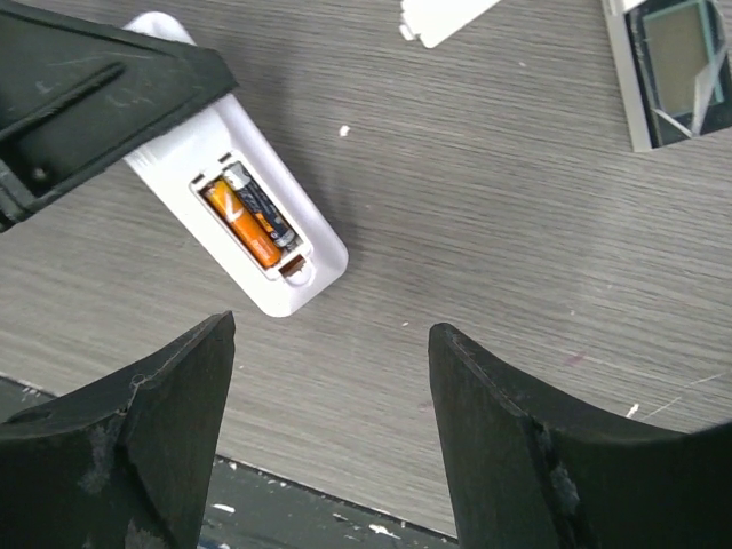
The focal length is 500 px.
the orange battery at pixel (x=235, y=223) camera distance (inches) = 8
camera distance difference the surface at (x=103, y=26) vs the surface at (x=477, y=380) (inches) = 2
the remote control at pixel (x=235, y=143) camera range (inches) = 8
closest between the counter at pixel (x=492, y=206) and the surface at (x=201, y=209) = surface at (x=201, y=209)
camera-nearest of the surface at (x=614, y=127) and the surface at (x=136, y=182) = surface at (x=614, y=127)
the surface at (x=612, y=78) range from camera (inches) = 8
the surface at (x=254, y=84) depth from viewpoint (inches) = 9
